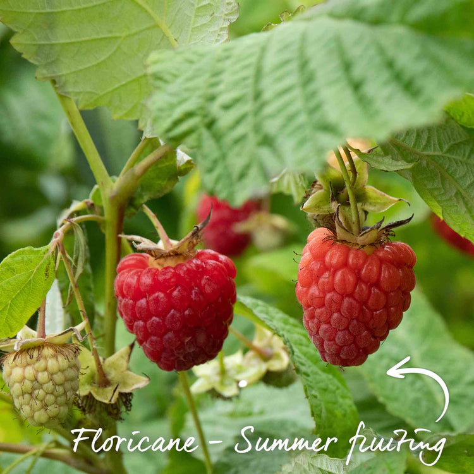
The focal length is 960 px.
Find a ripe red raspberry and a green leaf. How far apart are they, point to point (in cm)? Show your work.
Ripe red raspberry: pixel (352, 294), depth ≈ 16.3 cm
Green leaf: pixel (313, 376), depth ≈ 18.6 cm
Difference across the image ≈ 1.8 cm
Depth difference = 18.6 - 16.3 = 2.3 cm
Straight-line distance = √(difference across the image² + depth difference²) = √(1.8² + 2.3²) = 2.9 cm
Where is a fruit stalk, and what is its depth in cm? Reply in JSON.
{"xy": [85, 317], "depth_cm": 17.6}
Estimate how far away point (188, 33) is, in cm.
17.1
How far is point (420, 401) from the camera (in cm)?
23.3
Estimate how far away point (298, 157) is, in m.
0.130
